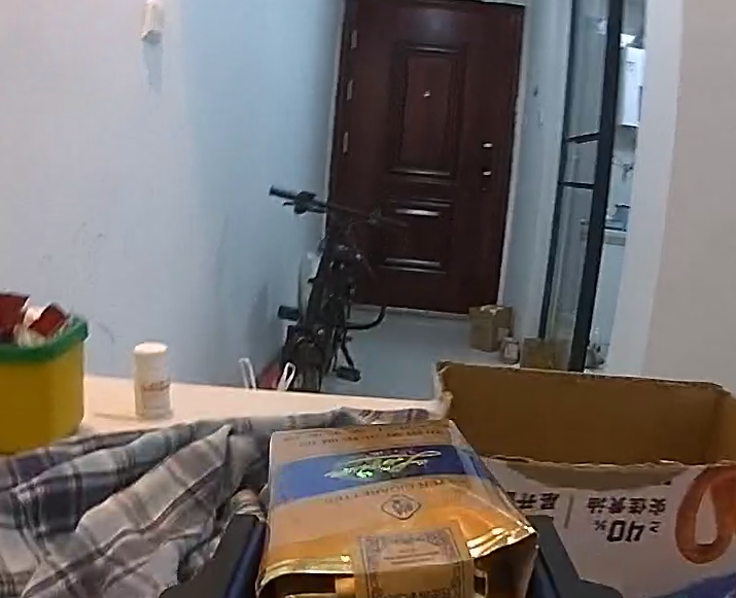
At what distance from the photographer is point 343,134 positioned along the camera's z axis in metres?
4.118

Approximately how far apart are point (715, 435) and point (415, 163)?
3.880 metres

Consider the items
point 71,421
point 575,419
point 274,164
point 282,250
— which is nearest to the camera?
point 575,419

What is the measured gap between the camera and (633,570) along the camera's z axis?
270mm

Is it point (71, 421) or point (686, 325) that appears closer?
point (71, 421)

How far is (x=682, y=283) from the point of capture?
4.960 ft

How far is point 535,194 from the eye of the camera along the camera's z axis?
11.488 feet

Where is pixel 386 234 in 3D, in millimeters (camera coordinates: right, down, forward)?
(122, -433, 4215)

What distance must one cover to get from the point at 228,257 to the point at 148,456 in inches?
69.94

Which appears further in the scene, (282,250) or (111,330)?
(282,250)

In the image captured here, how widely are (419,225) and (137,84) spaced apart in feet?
10.025

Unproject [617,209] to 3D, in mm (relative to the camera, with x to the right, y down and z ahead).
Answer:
(1010, -382, 2434)

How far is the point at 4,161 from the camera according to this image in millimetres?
831

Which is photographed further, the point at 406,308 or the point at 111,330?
the point at 406,308

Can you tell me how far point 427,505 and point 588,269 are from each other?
8.574ft

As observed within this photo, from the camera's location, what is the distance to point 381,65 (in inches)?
158.37

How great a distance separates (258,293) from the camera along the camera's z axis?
258.9cm

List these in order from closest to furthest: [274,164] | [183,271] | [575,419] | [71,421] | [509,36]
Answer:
[575,419], [71,421], [183,271], [274,164], [509,36]

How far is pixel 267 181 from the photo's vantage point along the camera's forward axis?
2.555 meters

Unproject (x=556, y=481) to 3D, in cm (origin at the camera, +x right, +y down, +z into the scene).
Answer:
(8.4, 8.0, 26.6)

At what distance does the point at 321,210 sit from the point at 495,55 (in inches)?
97.17

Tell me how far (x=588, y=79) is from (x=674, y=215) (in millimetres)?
1465

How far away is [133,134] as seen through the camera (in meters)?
1.280
